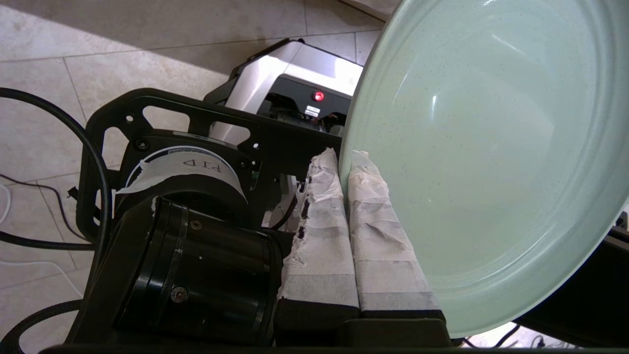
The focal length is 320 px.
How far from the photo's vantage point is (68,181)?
1.021m

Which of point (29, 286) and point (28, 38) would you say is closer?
point (28, 38)

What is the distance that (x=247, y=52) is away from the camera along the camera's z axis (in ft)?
3.371

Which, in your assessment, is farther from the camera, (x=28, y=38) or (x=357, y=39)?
(x=357, y=39)

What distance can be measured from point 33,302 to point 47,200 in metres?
0.417

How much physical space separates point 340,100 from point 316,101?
7.3 centimetres

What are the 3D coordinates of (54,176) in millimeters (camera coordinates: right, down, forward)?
(-835, -17, 1004)

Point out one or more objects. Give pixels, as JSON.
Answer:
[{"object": "plate", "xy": [482, 157]}]

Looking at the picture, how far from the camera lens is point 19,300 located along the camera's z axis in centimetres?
111.9

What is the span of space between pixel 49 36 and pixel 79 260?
28.80 inches

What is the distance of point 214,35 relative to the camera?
98.2cm

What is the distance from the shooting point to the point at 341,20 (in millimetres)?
1076

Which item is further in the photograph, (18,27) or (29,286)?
(29,286)

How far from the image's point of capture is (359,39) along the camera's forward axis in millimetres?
1119

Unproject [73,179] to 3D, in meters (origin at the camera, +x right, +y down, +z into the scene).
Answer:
(-0.790, -0.007, 1.026)

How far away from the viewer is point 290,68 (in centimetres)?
85.2

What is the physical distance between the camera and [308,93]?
2.956ft

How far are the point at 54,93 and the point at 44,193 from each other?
1.071 feet
